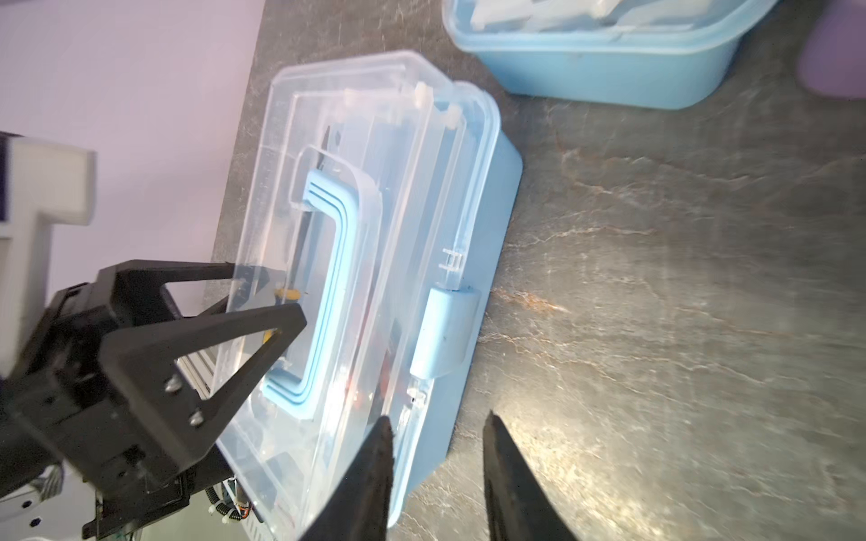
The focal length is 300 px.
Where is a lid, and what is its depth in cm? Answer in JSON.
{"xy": [491, 25], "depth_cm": 17.2}
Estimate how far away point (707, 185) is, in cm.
17.2
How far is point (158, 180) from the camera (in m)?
0.51
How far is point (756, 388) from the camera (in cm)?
15.6
